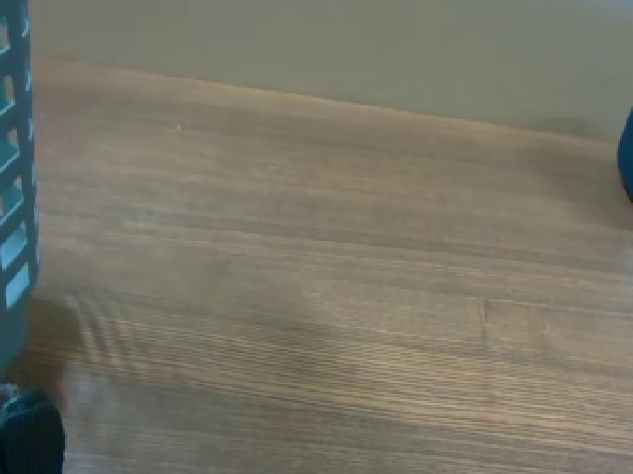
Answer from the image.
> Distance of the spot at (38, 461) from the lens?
roughly 9.3 centimetres
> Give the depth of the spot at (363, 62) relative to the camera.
roughly 59.2 centimetres
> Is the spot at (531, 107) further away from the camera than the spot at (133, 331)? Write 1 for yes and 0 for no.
1
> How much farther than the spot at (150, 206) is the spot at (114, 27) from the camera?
roughly 17.5 centimetres
